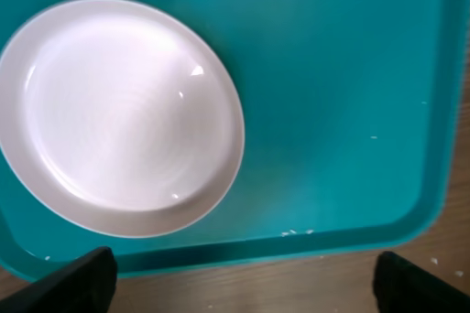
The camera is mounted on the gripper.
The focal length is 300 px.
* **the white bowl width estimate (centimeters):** 19
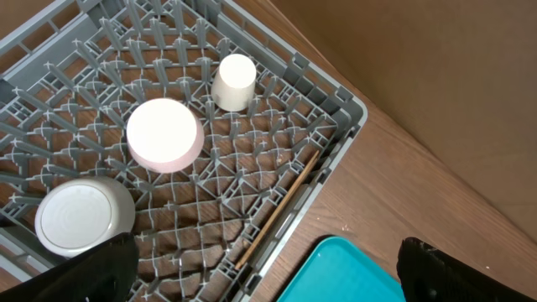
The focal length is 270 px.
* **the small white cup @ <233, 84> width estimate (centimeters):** 6
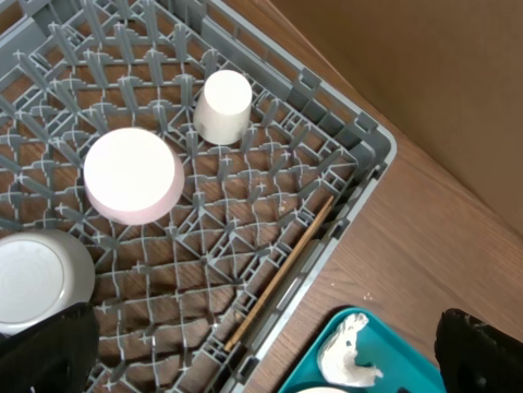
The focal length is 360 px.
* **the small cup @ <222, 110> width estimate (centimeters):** 6
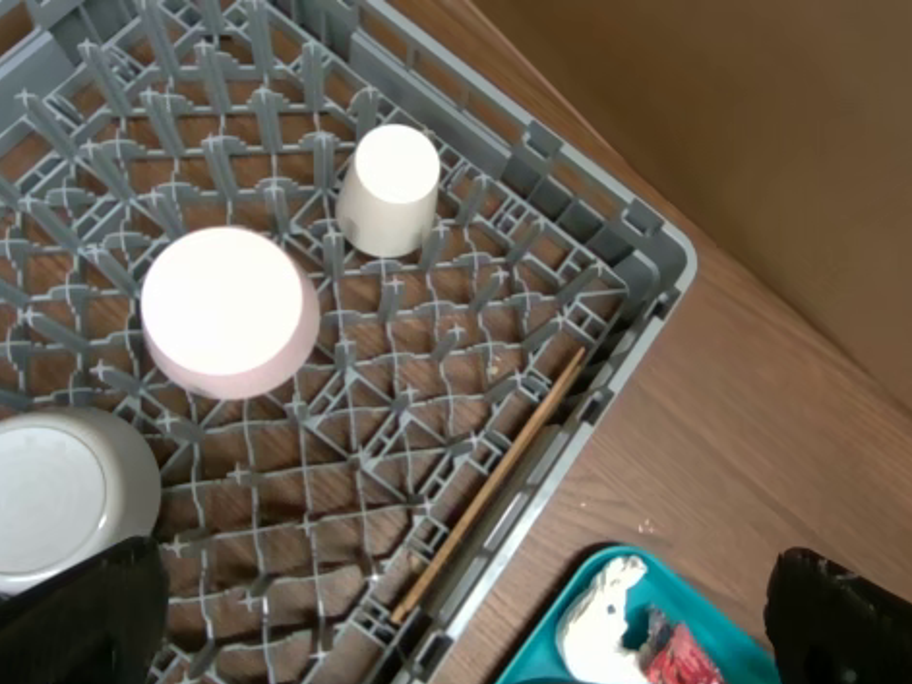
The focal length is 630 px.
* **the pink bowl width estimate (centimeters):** 11
